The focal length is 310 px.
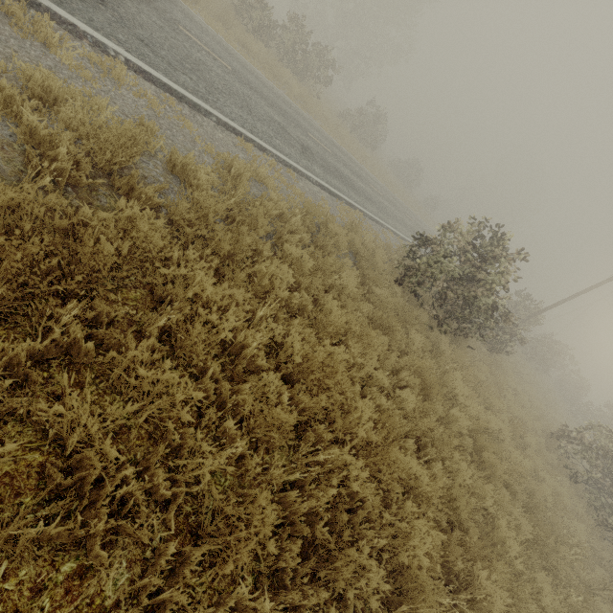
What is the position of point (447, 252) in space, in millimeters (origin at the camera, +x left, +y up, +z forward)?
(-4170, 1597, 9047)

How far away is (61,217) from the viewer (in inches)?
125

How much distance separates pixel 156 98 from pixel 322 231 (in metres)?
3.99

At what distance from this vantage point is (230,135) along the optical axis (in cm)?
724

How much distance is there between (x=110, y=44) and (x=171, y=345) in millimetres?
5661

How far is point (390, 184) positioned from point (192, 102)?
24.9 meters

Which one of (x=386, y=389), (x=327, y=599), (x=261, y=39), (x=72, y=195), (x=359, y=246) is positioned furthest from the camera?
(x=261, y=39)

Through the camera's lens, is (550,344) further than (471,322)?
Yes

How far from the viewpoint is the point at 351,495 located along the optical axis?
3711mm

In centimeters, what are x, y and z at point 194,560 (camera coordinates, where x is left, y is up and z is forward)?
(81, -184, 221)

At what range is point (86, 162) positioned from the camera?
365cm

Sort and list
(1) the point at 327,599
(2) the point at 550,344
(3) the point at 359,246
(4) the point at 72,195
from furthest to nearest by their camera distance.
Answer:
(2) the point at 550,344 → (3) the point at 359,246 → (4) the point at 72,195 → (1) the point at 327,599

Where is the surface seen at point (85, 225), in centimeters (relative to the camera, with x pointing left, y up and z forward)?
(231, 85, 321)

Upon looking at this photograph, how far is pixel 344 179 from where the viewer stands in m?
13.2

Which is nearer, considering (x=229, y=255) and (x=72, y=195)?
(x=72, y=195)

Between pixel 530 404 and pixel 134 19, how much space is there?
63.8 ft

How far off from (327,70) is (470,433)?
2412 centimetres

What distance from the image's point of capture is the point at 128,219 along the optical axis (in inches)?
126

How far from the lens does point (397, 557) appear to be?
3.49 meters

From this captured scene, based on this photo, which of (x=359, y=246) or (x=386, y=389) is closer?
(x=386, y=389)

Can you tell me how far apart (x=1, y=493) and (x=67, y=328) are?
1124 millimetres

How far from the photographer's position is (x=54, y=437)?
7.04 feet
